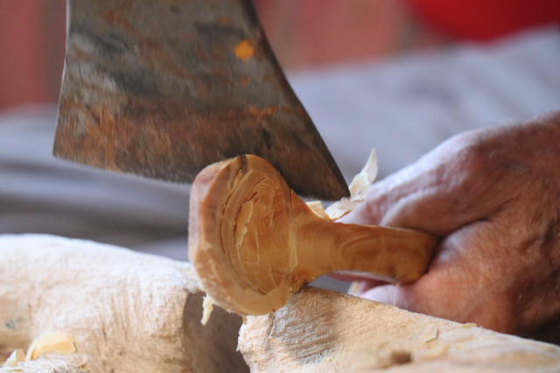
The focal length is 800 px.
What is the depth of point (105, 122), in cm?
34.7
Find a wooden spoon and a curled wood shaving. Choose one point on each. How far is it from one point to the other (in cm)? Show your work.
Wooden spoon: pixel (282, 239), depth: about 34.2 cm
Curled wood shaving: pixel (355, 189), depth: about 37.4 cm
Gap in the image plane: about 4.0 cm
Depth gap = 37.4 - 34.2 = 3.2 cm
Straight-line distance = sqrt(gap in the image plane^2 + depth gap^2) = sqrt(4.0^2 + 3.2^2) = 5.1 cm
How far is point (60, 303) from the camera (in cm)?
39.6
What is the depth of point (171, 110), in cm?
33.7
